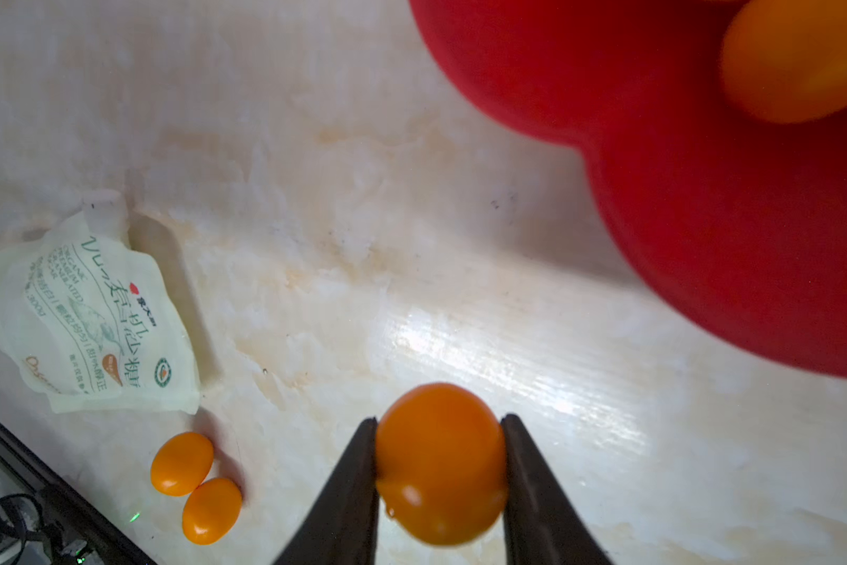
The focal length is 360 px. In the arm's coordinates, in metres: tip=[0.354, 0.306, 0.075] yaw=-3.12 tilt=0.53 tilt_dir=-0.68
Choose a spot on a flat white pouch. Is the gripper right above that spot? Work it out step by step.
Flat white pouch: at (91, 316)
Spot straight below the gripper: (437, 436)
Gap right in the picture ≈ -0.302 m
Gap up in the picture ≈ -0.030 m (as if seen from straight overhead; perspective puts the point's pixel above the landing spot)
Picture right, in the arm's axes = (cos(yaw), sin(yaw)) = (cos(-3.12), sin(-3.12)) = (-1.000, -0.022)
Picture up, in the arm's axes = (-sin(yaw), cos(yaw)) = (0.022, -1.000)
Move = gap right × picture right + gap up × picture up = -0.302 × (-1.000, -0.022) + (-0.030) × (0.022, -1.000) = (0.301, 0.037) m
Target = tip + move = (0.354, 0.306) + (0.301, 0.037) = (0.655, 0.343) m
Distance to move = √(0.301² + 0.037²) = 0.303 m
Lined up (within 0.02 m)? 0.303 ≥ 0.02, so no
